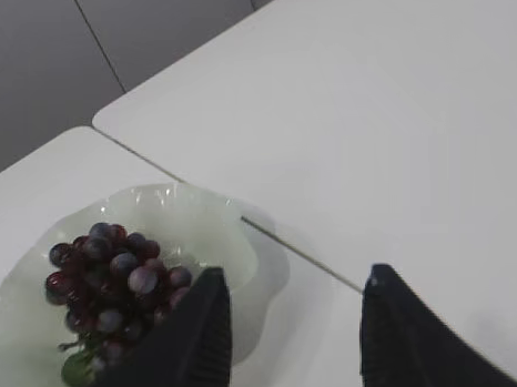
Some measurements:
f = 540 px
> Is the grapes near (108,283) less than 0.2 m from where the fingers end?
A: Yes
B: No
B: No
